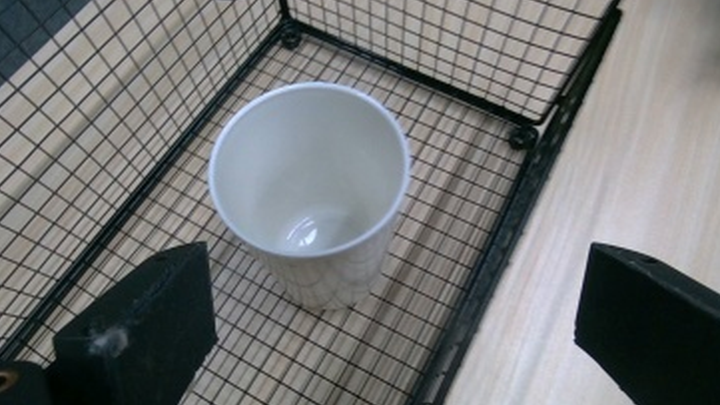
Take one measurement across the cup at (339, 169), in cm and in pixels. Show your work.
Actual span ≈ 7.1 cm
Opposite edges: (251, 250), (394, 120)
Span in pixels = √((394 - 251)² + (250 - 120)²) = 193 px
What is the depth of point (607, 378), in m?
0.233
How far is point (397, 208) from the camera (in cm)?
14.9
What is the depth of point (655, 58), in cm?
31.5
